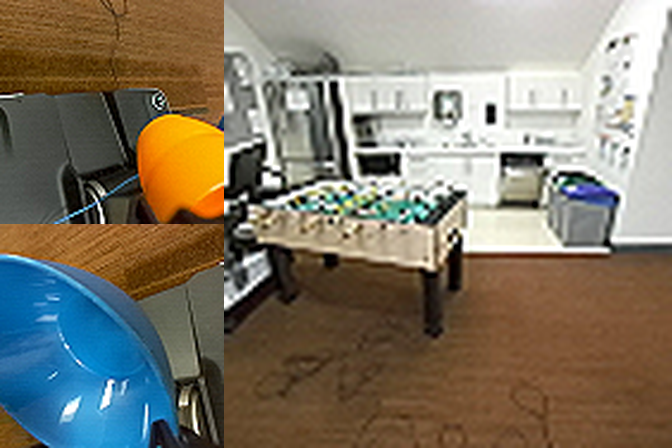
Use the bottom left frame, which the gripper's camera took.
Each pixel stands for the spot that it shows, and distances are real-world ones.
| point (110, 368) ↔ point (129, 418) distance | 0.05m |
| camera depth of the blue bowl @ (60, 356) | 0.21m |
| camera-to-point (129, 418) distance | 0.18m |
